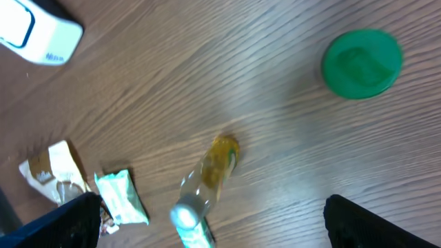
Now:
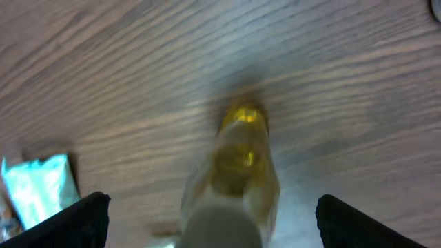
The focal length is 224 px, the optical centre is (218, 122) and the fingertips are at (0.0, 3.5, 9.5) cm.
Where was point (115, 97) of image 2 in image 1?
[151, 134]
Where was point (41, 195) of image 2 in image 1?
[117, 193]
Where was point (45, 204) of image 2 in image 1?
[120, 199]
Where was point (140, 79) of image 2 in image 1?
[163, 123]
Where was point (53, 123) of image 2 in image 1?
[118, 151]
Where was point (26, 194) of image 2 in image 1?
[109, 193]
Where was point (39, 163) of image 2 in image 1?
[114, 175]
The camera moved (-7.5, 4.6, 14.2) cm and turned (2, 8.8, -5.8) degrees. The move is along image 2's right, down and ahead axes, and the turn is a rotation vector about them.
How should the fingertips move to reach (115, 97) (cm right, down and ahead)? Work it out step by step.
Same point in image 1: (151, 134)
Lens distortion: small
Corrected for the turn = (151, 134) rotated by (-2, -8.8, 5.8) degrees = (110, 134)
Disparity in y = 134 - 97 = 37 px
Pixels from centre = 134 - 122 = 12 px
Depth = (focal length × move down - pixels from centre × move ahead) / disparity = (224 × 4.6 - 12 × 14.2) / 37 = (1030.4 - 170.4) / 37 = 860 / 37 = 23.2 cm
Right of the camera = (x - centre x) × depth / focal length = (115 - 218) × 23.2 / 224 = -10.7 cm
Down from the camera = (y - centre y) × depth / focal length = (97 - 122) × 23.2 / 224 = -2.6 cm
Offset = (right, down, depth) - fingertips = (-10.7, -2.6, 23.2) - (0.0, 3.5, 9.5) = (-10.7, -6.1, 13.7) cm
Between the fingers? no
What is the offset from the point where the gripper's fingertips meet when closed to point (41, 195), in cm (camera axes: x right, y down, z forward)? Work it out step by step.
Same point in image 1: (117, 193)
Lens distortion: small
Corrected for the turn = (117, 193) rotated by (-2, -8.8, 5.8) degrees = (63, 195)
Disparity in x = 63 - 41 = 22 px
Pixels from centre = 63 - 218 = -155 px
Depth = (focal length × move right - pixels from centre × move ahead) / disparity = (224 × (-7.5) - (-155) × 14.2) / 22 = (-1680 - (-2201)) / 22 = 521 / 22 = 23.7 cm
Right of the camera ≈ -19.0 cm
Down from the camera ≈ 7.8 cm
Offset = (right, down, depth) - fingertips = (-19.0, 7.8, 23.7) - (0.0, 3.5, 9.5) = (-19.0, 4.3, 14.2) cm
Between the fingers? no
